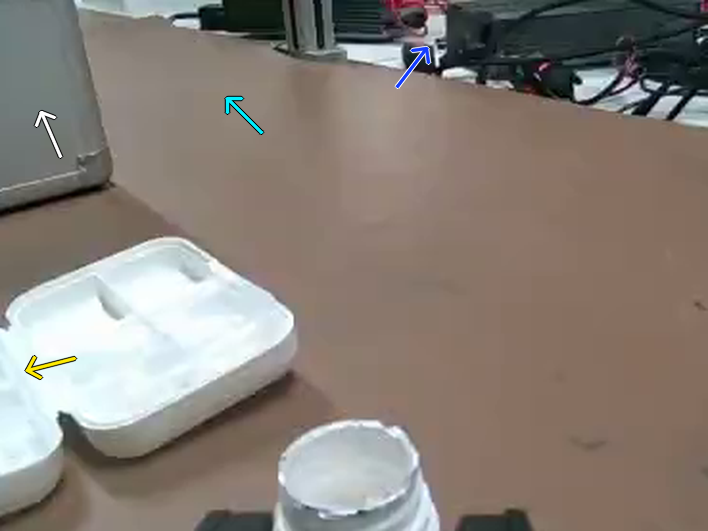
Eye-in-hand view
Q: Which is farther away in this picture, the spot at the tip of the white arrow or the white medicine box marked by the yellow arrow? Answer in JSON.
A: {"result": "spot at the tip of the white arrow"}
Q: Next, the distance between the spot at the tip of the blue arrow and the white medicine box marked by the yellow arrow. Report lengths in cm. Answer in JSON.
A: {"result_cm": 61.3}
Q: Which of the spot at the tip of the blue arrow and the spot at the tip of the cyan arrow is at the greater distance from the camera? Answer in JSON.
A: {"result": "spot at the tip of the blue arrow"}
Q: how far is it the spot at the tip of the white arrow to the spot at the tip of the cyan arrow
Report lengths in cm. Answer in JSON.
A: {"result_cm": 25.8}
